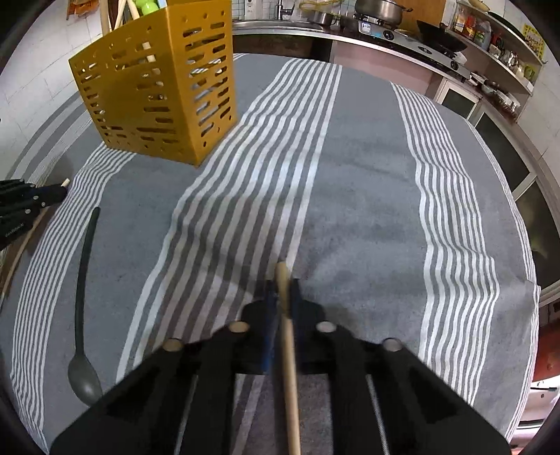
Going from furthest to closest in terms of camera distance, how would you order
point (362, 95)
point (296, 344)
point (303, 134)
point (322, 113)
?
point (362, 95) → point (322, 113) → point (303, 134) → point (296, 344)

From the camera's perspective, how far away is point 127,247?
125mm

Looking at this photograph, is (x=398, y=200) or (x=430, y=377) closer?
(x=430, y=377)

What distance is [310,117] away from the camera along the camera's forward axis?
0.650ft

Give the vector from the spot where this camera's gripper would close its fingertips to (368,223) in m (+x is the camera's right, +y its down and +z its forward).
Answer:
(0.058, -0.041, 0.009)

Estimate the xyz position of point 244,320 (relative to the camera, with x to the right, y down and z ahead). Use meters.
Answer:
(-0.015, 0.039, 0.086)

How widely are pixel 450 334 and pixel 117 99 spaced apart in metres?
0.310

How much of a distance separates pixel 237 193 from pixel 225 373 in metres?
0.117

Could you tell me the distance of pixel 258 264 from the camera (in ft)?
0.407

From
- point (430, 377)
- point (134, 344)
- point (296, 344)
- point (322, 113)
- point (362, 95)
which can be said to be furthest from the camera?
point (362, 95)

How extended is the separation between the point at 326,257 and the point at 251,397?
0.303ft

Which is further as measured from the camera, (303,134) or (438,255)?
(303,134)

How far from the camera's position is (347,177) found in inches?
6.19

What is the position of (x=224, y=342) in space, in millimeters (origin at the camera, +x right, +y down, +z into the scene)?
(-21, 41, 69)

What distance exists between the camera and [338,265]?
0.407ft

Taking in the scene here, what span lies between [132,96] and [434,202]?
0.855 feet

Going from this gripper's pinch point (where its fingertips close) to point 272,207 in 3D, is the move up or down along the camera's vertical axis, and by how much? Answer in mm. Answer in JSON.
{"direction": "up", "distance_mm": 52}

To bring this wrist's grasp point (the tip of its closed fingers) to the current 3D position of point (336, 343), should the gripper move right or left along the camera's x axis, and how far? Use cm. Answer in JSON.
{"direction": "right", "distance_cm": 1.9}

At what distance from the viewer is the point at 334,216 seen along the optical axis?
140mm

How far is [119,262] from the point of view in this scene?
11.9 centimetres

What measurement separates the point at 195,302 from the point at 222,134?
14.6 centimetres

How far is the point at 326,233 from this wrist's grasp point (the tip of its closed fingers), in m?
0.044

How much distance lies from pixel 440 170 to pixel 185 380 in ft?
0.844

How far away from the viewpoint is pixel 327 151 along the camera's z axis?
0.563 ft

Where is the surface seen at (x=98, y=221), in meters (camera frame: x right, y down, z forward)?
(-0.153, -0.007, 0.133)

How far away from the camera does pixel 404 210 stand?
145 millimetres

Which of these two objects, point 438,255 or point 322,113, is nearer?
point 438,255
